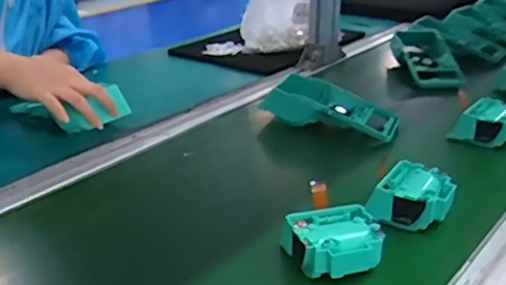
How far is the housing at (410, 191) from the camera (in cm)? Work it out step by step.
Endpoints: (375, 186), (450, 208)
Actual size ~ 8.0 cm
Size in pixels = sqrt((450 - 375)**2 + (208 - 186)**2) = 78 px
Focal length ~ 590 px
Depth = focal length * actual size / size in pixels = 590 * 8.0 / 78 = 60.5 cm
